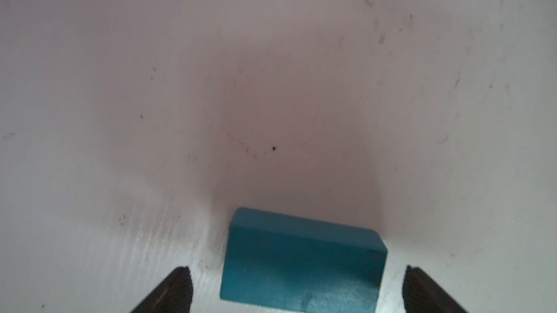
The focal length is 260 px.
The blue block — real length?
Approx. 58mm
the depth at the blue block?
Approx. 96mm
